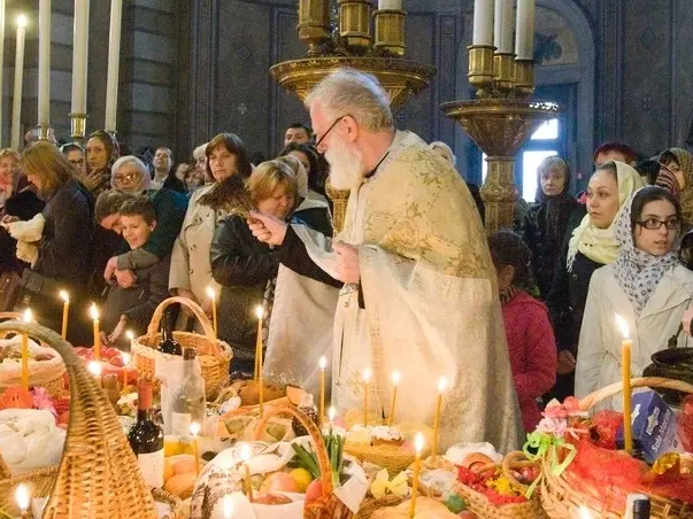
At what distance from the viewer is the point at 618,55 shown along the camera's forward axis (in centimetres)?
1194

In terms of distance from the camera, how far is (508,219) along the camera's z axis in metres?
4.31

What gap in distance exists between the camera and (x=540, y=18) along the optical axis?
42.0 ft

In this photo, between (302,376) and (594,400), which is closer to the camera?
(594,400)

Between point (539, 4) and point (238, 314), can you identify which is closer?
point (238, 314)

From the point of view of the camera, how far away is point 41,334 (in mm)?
1508

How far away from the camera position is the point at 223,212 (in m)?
4.41

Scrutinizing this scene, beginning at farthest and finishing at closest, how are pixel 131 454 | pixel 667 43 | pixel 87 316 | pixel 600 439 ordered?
pixel 667 43 > pixel 87 316 > pixel 600 439 > pixel 131 454

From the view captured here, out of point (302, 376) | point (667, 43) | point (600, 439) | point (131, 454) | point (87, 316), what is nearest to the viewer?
point (131, 454)

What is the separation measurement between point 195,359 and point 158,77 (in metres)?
9.63

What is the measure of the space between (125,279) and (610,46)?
919cm

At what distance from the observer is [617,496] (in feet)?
5.58

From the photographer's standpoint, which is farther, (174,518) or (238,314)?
(238,314)

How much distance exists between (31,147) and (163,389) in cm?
300

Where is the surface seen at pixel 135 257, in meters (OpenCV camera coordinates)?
(-1.11, -0.01, 4.70)

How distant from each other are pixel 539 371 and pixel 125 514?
86.6 inches

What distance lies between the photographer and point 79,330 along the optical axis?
195 inches

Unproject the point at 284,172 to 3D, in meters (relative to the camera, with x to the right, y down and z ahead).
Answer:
(-0.27, -0.38, 3.95)

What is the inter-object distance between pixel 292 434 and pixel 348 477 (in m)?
0.42

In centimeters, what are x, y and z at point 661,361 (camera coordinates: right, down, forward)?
(89, 29, 256)

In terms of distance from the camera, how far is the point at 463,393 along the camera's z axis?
108 inches

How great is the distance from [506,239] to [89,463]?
235cm

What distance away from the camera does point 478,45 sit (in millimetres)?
3712
